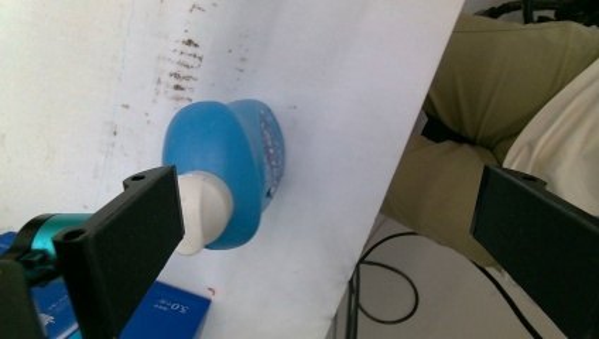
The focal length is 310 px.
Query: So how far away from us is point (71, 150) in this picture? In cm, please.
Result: 32.9 centimeters.
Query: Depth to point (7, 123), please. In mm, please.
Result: 325 millimeters.
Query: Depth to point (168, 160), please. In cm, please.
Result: 16.0 centimeters.
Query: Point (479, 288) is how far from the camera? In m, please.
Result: 1.076 meters.
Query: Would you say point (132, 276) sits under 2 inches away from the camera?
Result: No.
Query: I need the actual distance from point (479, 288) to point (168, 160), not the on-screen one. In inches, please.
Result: 48.5 inches.
